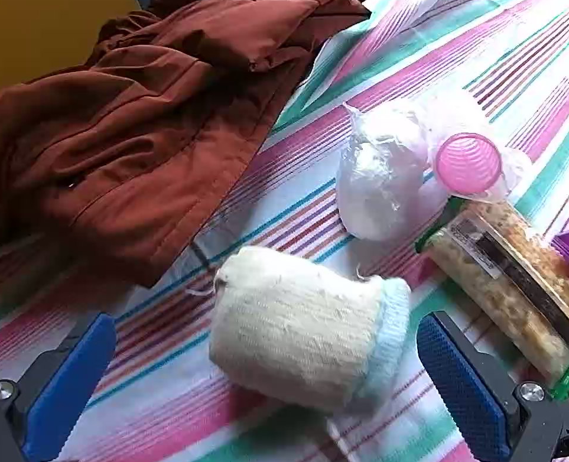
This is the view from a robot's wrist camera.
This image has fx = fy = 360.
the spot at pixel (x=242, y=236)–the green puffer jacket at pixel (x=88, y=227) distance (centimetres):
Not in this picture
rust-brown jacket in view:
Yes
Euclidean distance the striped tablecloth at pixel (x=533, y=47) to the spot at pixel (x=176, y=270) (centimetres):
33.5
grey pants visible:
No
